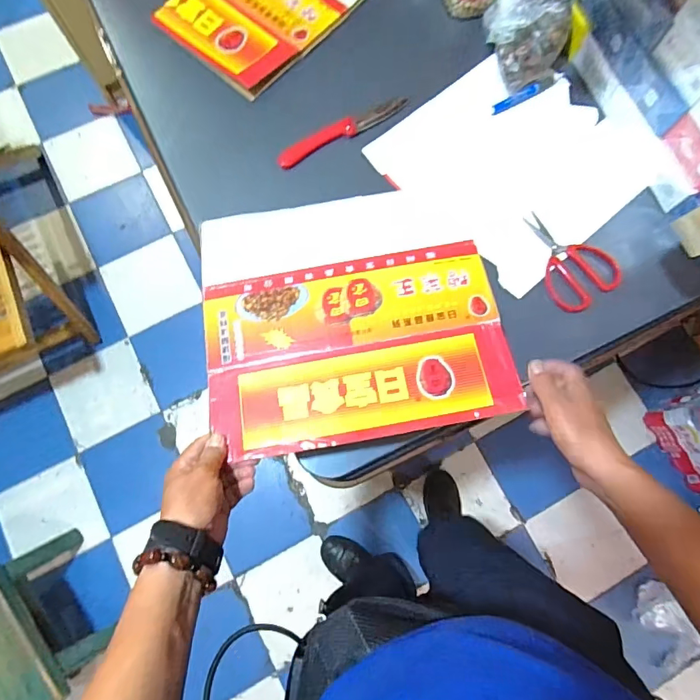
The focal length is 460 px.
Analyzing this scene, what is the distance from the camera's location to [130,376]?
4.289 ft

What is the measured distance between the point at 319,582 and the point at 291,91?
111.1cm

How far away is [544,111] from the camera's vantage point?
66.0 centimetres

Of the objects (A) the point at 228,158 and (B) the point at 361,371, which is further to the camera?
(A) the point at 228,158

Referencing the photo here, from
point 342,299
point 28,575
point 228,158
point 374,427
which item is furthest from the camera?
point 28,575

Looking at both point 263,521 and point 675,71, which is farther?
point 263,521

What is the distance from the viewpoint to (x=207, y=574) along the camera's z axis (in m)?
0.389

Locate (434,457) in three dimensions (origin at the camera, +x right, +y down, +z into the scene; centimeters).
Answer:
(24.0, 30.5, 130.9)

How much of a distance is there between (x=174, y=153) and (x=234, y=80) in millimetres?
135

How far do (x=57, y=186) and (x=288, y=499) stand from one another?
1.180 m

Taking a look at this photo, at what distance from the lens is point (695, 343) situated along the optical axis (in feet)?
4.371

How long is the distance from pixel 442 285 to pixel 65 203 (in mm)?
1361

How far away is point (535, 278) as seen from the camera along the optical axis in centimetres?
59.6

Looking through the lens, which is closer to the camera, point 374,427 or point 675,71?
point 374,427

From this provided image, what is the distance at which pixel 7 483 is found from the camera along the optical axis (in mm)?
1269

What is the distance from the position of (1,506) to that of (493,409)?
132.9 cm

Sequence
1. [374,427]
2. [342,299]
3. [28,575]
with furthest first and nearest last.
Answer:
[28,575] > [342,299] > [374,427]

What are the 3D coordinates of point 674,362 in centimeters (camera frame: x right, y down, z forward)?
(92.9, 3.5, 131.5)

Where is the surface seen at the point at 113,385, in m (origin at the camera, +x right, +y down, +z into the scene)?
(-0.667, 0.099, 1.298)

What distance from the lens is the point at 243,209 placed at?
0.618 m

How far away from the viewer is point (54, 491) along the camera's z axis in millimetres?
1222

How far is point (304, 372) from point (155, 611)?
0.253m

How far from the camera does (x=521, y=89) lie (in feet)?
2.113
